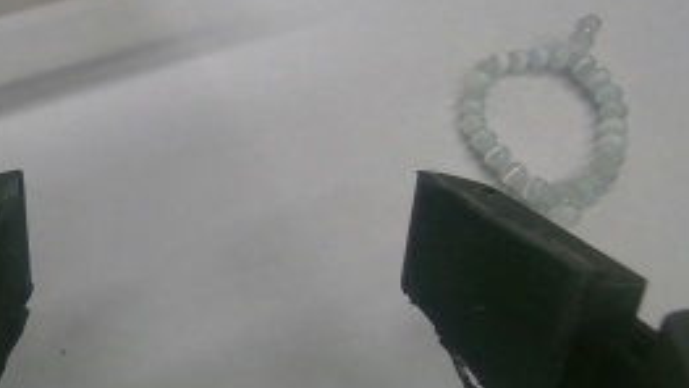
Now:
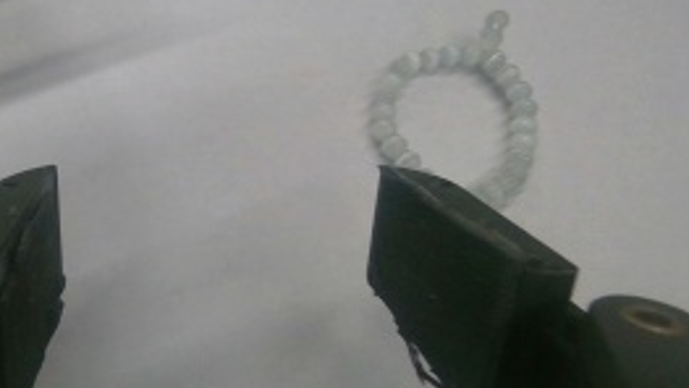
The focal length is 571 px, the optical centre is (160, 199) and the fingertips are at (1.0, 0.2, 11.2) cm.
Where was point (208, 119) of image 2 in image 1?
[301, 107]
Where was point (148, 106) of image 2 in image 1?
[244, 91]
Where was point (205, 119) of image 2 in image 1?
[298, 106]
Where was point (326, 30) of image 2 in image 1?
[415, 28]
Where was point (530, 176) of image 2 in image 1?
[619, 176]
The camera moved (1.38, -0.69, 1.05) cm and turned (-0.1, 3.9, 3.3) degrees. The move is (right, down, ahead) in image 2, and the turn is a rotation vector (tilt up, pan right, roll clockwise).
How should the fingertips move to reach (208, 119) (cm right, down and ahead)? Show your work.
Match in image 1: (301, 107)
Lens distortion: small
With the camera's turn undone = (301, 107) rotated by (0.1, -3.9, -3.3) degrees = (255, 101)
Disparity in x = 255 - 208 = 47 px
Pixels from centre = 255 - 160 = 95 px
Depth = (focal length * move right - pixels from centre * move ahead) / disparity = (571 * 1.38 - 95 * 1.05) / 47 = (787.98 - 99.75) / 47 = 688.23 / 47 = 14.6 cm
Right of the camera = (x - centre x) * depth / focal length = (208 - 160) * 14.6 / 571 = 1.2 cm
Down from the camera = (y - centre y) * depth / focal length = (119 - 199) * 14.6 / 571 = -2.0 cm
Offset = (right, down, depth) - fingertips = (1.2, -2.0, 14.6) - (1.0, 0.2, 11.2) = (0.2, -2.2, 3.4) cm
Is that point where the fingertips would close? no
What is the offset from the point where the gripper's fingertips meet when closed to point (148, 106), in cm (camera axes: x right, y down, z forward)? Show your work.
Match in image 1: (244, 91)
Lens distortion: small
With the camera's turn undone = (244, 91) rotated by (0.1, -3.9, -3.3) degrees = (198, 87)
Disparity in x = 198 - 148 = 50 px
Pixels from centre = 198 - 160 = 38 px
Depth = (focal length * move right - pixels from centre * move ahead) / disparity = (571 * 1.38 - 38 * 1.05) / 50 = (787.98 - 39.9) / 50 = 748.08 / 50 = 15.0 cm
Right of the camera = (x - centre x) * depth / focal length = (148 - 160) * 15.0 / 571 = -0.3 cm
Down from the camera = (y - centre y) * depth / focal length = (106 - 199) * 15.0 / 571 = -2.4 cm
Offset = (right, down, depth) - fingertips = (-0.3, -2.4, 15.0) - (1.0, 0.2, 11.2) = (-1.3, -2.6, 3.8) cm
Is that point where the fingertips would close? no
